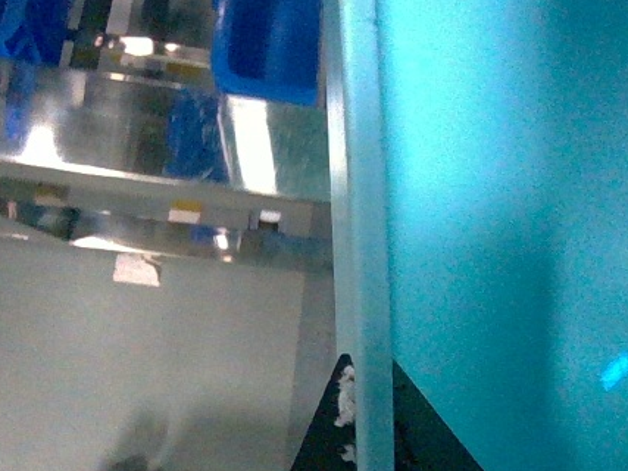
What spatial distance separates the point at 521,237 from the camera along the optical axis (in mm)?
170

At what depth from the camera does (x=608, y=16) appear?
0.579 ft

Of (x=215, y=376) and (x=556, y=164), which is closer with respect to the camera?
(x=556, y=164)

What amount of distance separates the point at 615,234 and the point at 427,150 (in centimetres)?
6.1

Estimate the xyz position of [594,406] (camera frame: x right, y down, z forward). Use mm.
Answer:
(79, 48, 166)

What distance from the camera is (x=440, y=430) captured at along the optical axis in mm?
77

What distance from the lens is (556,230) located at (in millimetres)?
171

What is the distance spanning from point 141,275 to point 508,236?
2.531 feet

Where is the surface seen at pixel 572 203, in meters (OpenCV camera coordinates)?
(0.074, -0.009, 0.172)

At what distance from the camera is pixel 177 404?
33.76 inches

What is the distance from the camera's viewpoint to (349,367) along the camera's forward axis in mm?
86

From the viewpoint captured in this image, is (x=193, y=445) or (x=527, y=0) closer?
(x=527, y=0)

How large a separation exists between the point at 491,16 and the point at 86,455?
840 millimetres

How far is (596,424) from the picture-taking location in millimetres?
165

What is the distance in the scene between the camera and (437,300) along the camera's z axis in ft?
0.53

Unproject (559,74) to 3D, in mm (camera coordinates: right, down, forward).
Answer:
(71, -47, 174)

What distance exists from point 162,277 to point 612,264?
2.544 feet

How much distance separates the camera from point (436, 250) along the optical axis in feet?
0.53

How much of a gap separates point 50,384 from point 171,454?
0.646 feet

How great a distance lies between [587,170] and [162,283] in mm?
774
